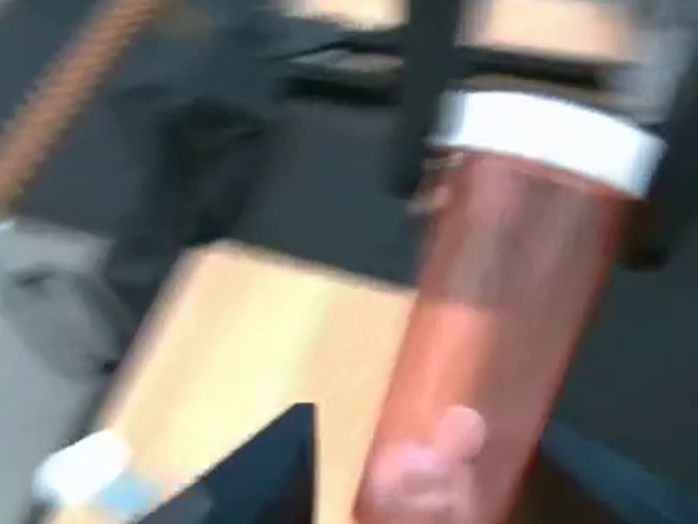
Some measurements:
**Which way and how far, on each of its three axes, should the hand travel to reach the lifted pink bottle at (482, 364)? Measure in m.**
right by 0.007 m, up by 0.025 m, back by 0.024 m

